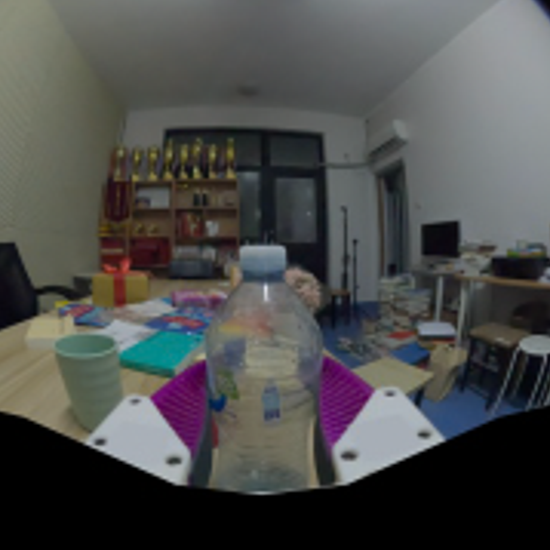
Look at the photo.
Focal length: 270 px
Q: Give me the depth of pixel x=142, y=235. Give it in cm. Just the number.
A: 299.7
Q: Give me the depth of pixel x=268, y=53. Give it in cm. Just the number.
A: 210.4
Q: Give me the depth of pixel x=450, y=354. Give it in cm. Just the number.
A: 144.1
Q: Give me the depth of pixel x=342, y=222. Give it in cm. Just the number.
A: 373.2
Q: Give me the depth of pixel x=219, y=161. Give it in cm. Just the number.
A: 310.3
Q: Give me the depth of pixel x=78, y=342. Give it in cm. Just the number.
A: 26.1
